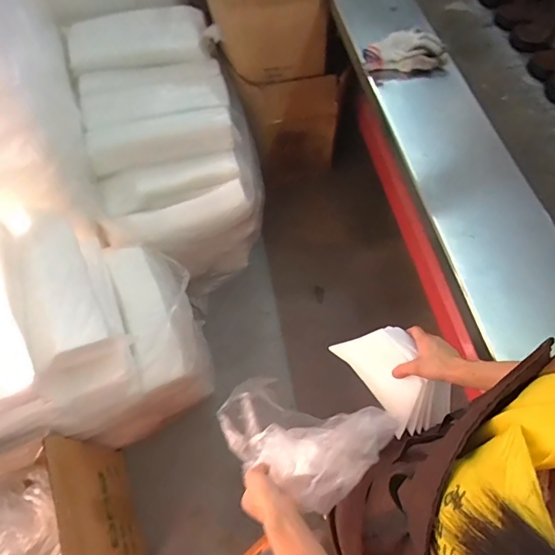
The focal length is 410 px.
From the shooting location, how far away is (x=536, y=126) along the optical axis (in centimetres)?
89.7

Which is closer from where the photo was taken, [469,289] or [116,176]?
[469,289]

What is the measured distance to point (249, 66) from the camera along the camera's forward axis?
139.3 centimetres

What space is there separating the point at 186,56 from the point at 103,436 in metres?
1.186

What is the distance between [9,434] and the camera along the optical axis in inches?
34.92

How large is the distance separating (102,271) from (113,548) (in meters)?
0.654

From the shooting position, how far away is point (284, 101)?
1381mm

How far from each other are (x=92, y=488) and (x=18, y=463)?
17.9 centimetres

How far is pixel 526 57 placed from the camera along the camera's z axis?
3.259ft

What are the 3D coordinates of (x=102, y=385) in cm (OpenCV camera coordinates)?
(-40.1, 24.6, 95.8)

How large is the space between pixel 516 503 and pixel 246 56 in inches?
57.06

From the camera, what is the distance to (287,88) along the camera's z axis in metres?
1.361

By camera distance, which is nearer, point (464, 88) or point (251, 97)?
point (464, 88)

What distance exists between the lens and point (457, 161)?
0.993 metres

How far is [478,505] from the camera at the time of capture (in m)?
0.228

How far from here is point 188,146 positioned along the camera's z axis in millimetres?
1283

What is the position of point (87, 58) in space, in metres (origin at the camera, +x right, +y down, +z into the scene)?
(-0.596, -0.690, 1.293)

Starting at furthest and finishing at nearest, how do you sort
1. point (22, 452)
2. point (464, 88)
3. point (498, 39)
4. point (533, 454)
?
point (498, 39) > point (464, 88) > point (22, 452) > point (533, 454)

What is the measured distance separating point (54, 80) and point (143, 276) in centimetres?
58.9

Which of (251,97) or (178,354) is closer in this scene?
(178,354)

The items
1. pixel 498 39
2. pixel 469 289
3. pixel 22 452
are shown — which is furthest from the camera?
pixel 498 39

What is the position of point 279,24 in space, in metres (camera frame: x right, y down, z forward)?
(0.006, -0.761, 1.219)

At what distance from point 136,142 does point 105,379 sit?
28.34 inches
